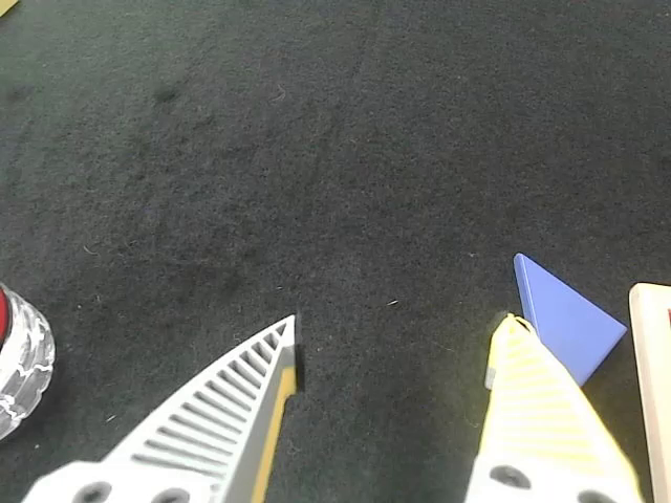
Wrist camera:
How far do you reckon the spot at (x=639, y=95) is from the purple triangle at (x=566, y=319)? Answer in a sentence.
The 3D distance between the spot at (x=639, y=95) and the purple triangle at (x=566, y=319) comes to 15.2 centimeters.
What's the z-distance of the purple triangle at (x=566, y=319) from the camera? Answer in a sentence.
The distance between the lens and the purple triangle at (x=566, y=319) is 17.6 centimeters.
Need the closer of the spot at (x=291, y=336) and the spot at (x=639, y=95) to the camera. Answer in a sentence.
Depth-wise, of the spot at (x=291, y=336) and the spot at (x=639, y=95), the nearer is the spot at (x=291, y=336).
distance from camera to the spot at (x=246, y=258)? Answer in a sentence.
The depth of the spot at (x=246, y=258) is 20.8 centimeters.
Quick one: depth of the spot at (x=582, y=257)? Answer in a sentence.
As far as I can tell, the spot at (x=582, y=257) is 20.0 centimeters from the camera.
Estimate the true distance between the spot at (x=235, y=16) and the spot at (x=16, y=33). Answer in a sentence.
The segment joining the spot at (x=235, y=16) and the spot at (x=16, y=33) has a length of 14.7 centimeters.
Can you tell me whether the spot at (x=235, y=16) or the spot at (x=214, y=199) is closer to the camera? Answer in a sentence.
Between the spot at (x=235, y=16) and the spot at (x=214, y=199), the one closer to the camera is the spot at (x=214, y=199).
